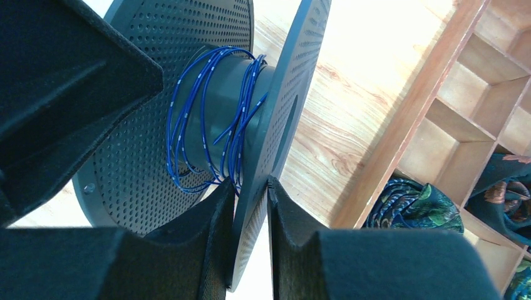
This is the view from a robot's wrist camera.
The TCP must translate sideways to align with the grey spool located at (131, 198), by 6.6 centimetres left.
